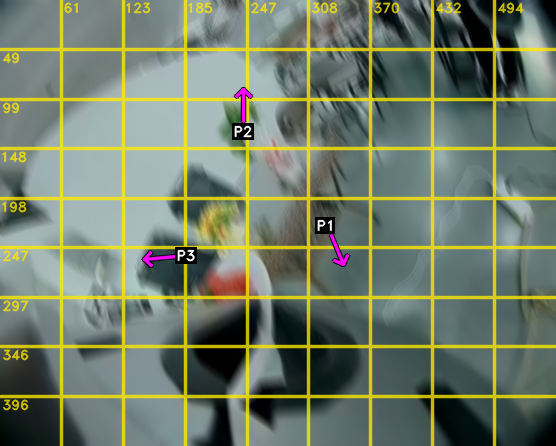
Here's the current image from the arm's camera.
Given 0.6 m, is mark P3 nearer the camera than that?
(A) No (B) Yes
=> (A) No
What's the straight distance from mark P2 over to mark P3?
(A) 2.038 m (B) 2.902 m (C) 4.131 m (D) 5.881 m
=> (B) 2.902 m
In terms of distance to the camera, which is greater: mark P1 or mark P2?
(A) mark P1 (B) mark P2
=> (B) mark P2
